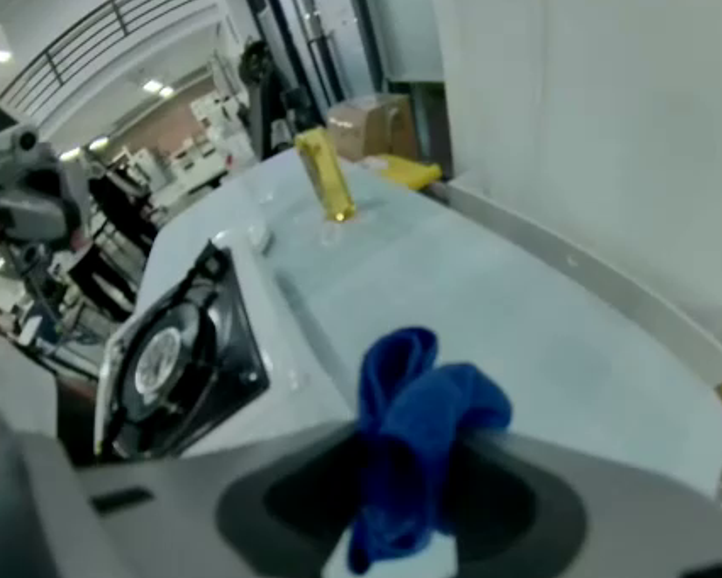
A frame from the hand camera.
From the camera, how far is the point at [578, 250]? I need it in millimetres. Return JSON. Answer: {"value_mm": 502}
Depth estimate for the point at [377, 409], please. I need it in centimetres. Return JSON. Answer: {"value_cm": 9.5}
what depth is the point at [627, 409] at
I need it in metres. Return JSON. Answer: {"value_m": 0.125}
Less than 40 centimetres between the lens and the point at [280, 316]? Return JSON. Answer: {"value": true}
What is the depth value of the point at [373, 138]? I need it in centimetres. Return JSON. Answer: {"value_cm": 120.5}
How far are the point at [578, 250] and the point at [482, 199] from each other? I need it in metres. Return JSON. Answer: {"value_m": 0.336}
